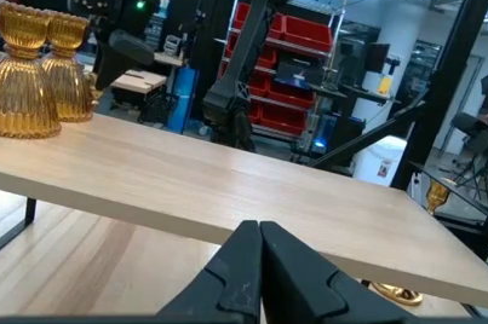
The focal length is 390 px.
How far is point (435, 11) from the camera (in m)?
3.67
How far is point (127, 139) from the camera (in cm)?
35.0
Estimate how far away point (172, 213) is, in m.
0.23
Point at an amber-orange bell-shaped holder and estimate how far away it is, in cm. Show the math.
Position in the image: (12, 108)
Endpoints: (8, 137), (39, 10)
Size in the image = sqrt((39 - 8)^2 + (137 - 10)^2) = 131 px
Physical size: about 9.6 cm
Depth = focal length * physical size / size in the image = 390 * 9.6 / 131 = 28.6 cm
